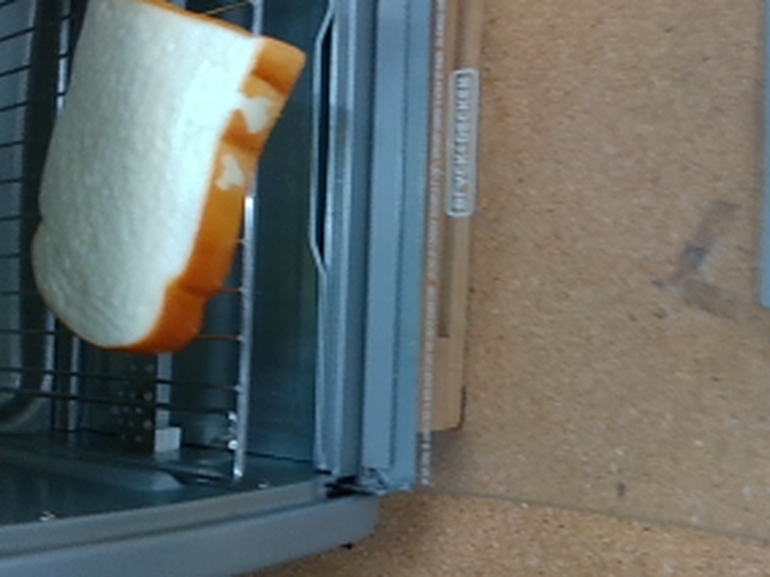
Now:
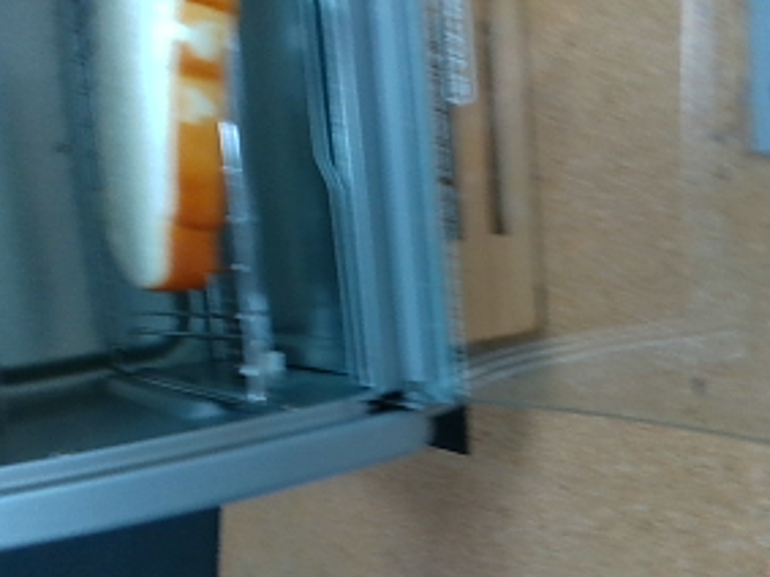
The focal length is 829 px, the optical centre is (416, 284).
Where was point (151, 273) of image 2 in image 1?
[130, 332]
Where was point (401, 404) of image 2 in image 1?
[358, 489]
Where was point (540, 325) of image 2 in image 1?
[462, 425]
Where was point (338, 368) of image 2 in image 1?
[266, 451]
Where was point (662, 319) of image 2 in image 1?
[589, 429]
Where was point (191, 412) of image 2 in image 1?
[144, 483]
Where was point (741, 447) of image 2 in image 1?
[655, 545]
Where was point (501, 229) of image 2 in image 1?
[444, 332]
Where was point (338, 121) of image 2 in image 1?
[332, 211]
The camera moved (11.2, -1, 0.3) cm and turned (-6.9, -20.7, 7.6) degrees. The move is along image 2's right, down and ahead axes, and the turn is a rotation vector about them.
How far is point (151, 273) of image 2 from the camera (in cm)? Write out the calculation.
Same point in image 1: (130, 332)
Lens distortion: small
Without the rotation = (130, 332) rotated by (6.9, 20.7, -7.6) degrees = (442, 247)
Disparity in x = 442 - 151 = 291 px
Pixels from centre = 442 - 416 = 26 px
Depth = (focal length · move right - pixels from centre · move ahead) / disparity = (829 · 11.2 - 26 · 0.3) / 291 = (9284.8 - 7.8) / 291 = 9277 / 291 = 31.9 cm
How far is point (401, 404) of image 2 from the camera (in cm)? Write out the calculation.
Same point in image 1: (358, 489)
Lens distortion: small
Without the rotation = (358, 489) rotated by (6.9, 20.7, -7.6) degrees = (684, 377)
Disparity in x = 684 - 401 = 283 px
Pixels from centre = 684 - 416 = 268 px
Depth = (focal length · move right - pixels from centre · move ahead) / disparity = (829 · 11.2 - 268 · 0.3) / 283 = (9284.8 - 80.4) / 283 = 9204.4 / 283 = 32.5 cm
